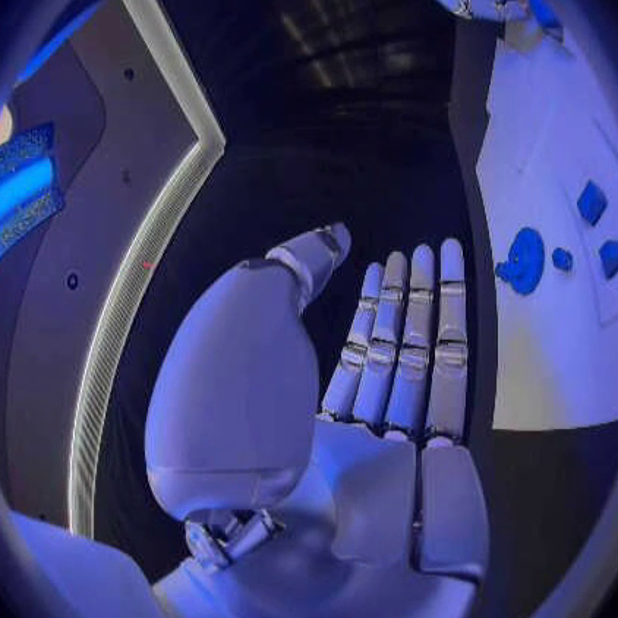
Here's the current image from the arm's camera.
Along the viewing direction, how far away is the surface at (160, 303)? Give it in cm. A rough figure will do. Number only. 98
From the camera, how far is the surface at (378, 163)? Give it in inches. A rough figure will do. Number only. 33
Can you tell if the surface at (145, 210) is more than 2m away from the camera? no
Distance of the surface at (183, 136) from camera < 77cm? no
